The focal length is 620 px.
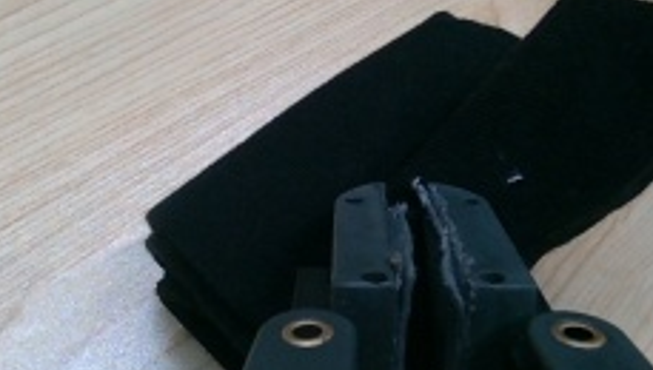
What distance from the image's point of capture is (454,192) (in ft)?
0.337

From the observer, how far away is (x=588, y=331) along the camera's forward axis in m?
0.070

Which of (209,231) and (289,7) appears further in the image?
(289,7)

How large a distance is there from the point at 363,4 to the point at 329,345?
167 mm

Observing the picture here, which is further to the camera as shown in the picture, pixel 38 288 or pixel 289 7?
pixel 289 7

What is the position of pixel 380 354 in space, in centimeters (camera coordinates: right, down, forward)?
(0.7, 2.2, 7.8)

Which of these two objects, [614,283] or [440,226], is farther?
[614,283]

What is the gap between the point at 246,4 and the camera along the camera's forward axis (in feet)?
0.673

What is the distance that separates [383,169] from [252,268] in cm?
3.5

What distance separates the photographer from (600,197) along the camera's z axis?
0.341 feet

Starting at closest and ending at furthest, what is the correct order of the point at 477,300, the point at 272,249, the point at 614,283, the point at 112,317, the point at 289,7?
1. the point at 477,300
2. the point at 272,249
3. the point at 112,317
4. the point at 614,283
5. the point at 289,7

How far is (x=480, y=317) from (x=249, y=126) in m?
0.109

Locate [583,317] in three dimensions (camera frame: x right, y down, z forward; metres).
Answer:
(0.030, 0.016, 0.072)

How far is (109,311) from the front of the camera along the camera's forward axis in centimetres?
13.3

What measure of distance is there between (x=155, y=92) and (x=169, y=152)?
0.074 feet

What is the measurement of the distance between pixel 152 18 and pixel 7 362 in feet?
0.369

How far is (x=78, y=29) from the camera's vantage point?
0.610ft

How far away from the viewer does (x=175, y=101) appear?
17.4 cm

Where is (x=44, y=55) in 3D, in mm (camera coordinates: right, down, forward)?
(-79, -36, 177)

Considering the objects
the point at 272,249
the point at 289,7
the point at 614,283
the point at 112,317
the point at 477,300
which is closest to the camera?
the point at 477,300

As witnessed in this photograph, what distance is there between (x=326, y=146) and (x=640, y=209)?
107 millimetres

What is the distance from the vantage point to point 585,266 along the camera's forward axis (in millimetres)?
160

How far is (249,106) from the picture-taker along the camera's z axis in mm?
177
